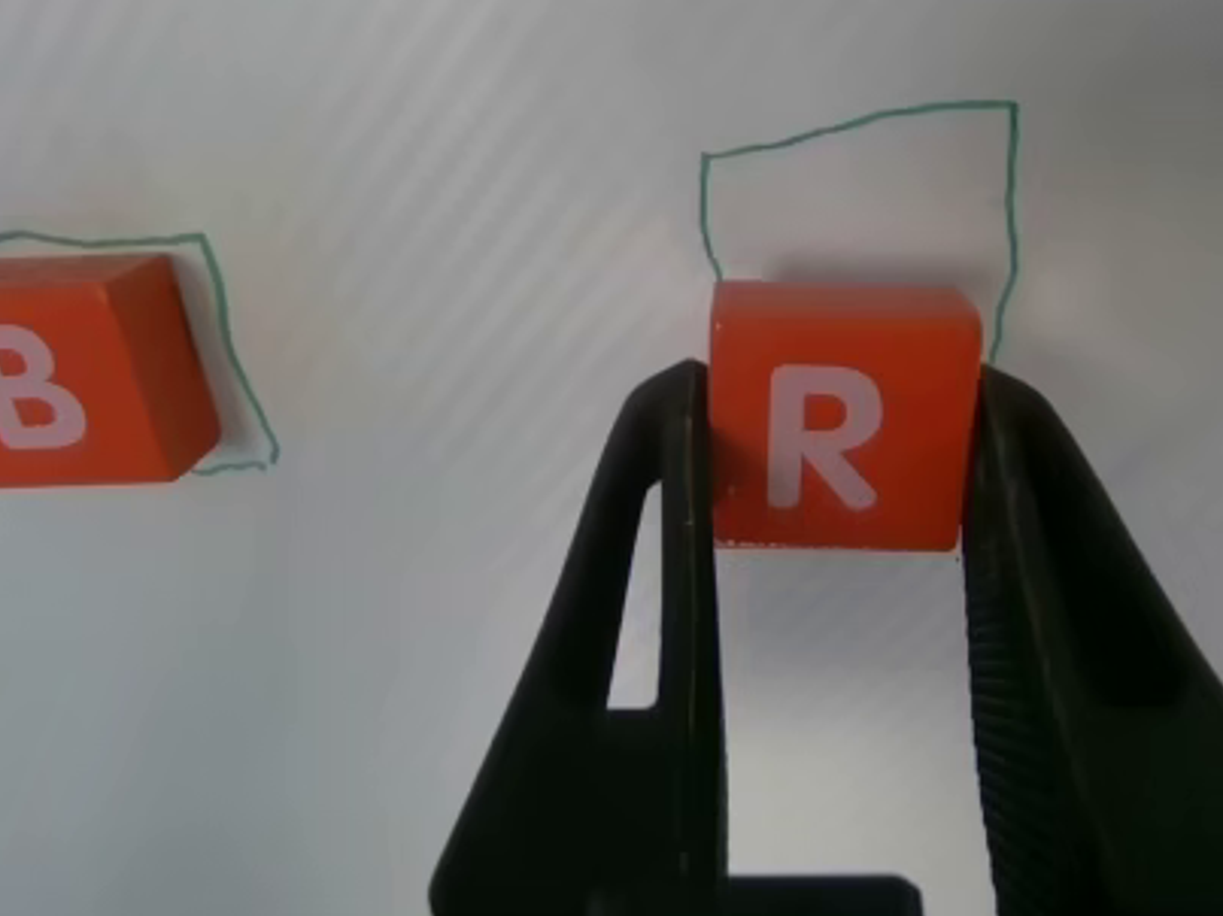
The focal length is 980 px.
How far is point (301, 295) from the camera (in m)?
0.139
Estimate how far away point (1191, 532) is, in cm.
15.4
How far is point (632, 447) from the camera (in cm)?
11.0
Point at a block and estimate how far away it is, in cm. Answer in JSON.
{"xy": [50, 347], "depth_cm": 12.7}
